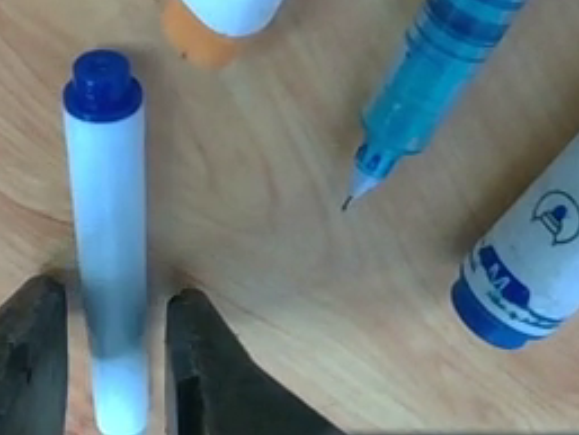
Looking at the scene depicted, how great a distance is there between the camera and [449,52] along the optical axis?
0.367ft

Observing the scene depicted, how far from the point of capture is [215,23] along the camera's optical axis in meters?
0.10

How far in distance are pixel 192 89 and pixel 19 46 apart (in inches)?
0.88

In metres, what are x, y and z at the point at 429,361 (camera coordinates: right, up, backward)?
(0.022, -0.023, -0.164)

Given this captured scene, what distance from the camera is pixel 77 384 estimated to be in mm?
162

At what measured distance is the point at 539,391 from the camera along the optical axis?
0.17 m

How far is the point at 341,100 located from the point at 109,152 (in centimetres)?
3.1

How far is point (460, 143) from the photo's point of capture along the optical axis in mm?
132

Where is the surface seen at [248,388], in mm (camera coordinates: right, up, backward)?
(-4, -17, -99)

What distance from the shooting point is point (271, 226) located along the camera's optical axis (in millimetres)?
140

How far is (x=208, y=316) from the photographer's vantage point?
0.12m

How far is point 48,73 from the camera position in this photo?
0.389ft

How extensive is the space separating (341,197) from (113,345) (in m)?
0.04

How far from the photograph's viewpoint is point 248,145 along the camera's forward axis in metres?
0.13

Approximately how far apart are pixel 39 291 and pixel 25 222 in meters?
0.01

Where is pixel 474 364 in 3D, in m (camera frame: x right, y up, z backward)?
(0.029, -0.024, -0.165)
